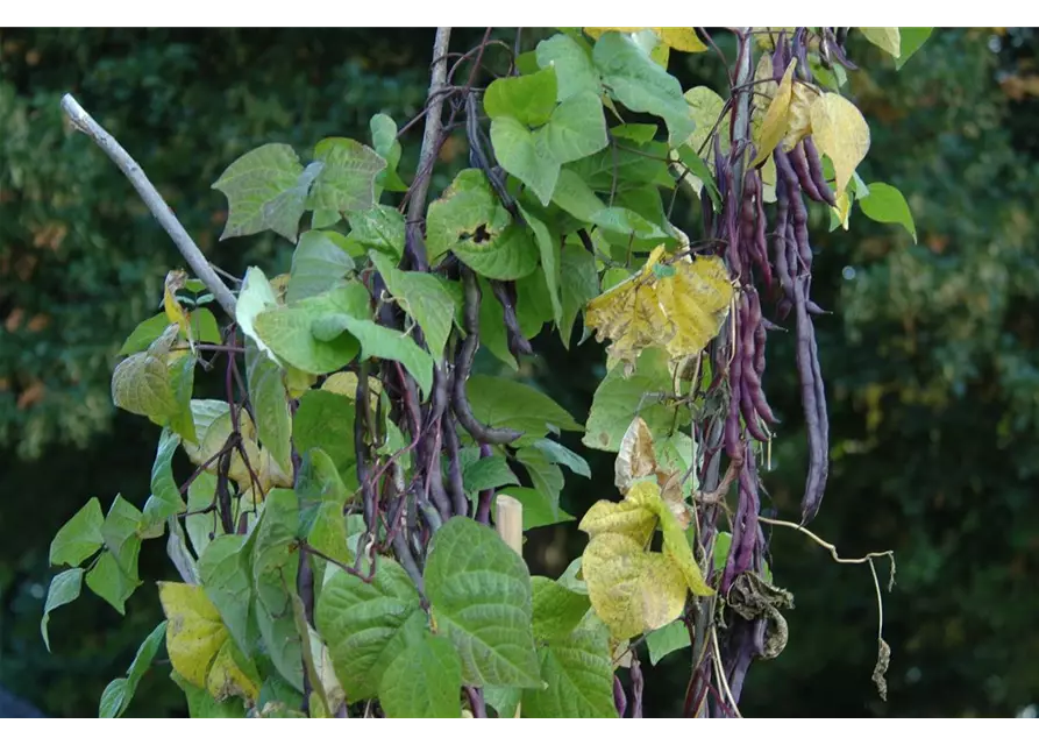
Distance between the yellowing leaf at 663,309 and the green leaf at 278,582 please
About 0.45 m
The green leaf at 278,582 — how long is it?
About 0.18 m
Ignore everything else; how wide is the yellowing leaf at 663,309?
About 0.10 m
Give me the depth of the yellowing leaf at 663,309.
About 1.93 m
